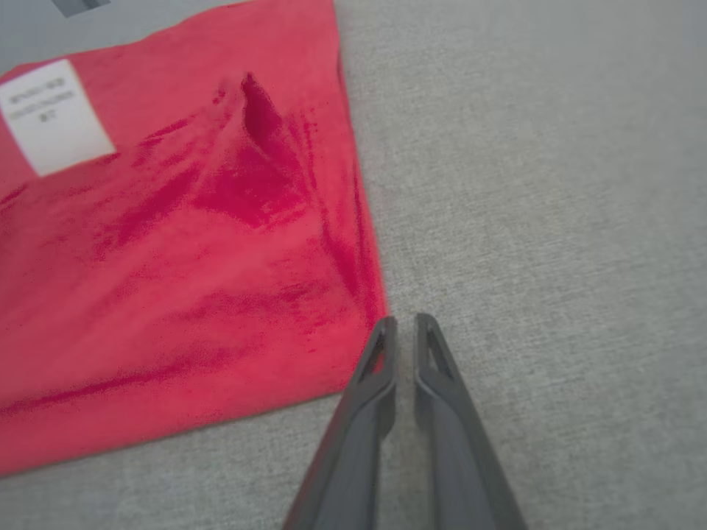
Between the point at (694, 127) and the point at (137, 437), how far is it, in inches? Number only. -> 8.9
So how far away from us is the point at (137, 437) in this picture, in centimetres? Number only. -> 10.7
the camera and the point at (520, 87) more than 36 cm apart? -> No.
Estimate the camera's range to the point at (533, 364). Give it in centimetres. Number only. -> 9.4
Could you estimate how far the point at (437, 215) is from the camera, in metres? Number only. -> 0.128
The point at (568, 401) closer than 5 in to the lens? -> Yes.
